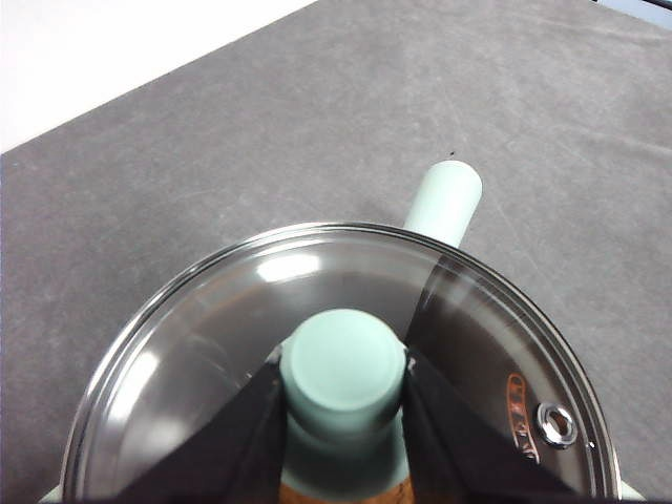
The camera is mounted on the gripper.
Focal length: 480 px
distance from camera to the point at <302, 396>: 10.2 centimetres
closer one (the point at <579, 411>, the point at <393, 252>): The point at <579, 411>
more distant: the point at <461, 67> or the point at <21, 205>: The point at <461, 67>
estimated depth of the point at <417, 258>: 18.3 centimetres
true distance the point at <21, 205> to the point at <579, 411>: 41.7 centimetres
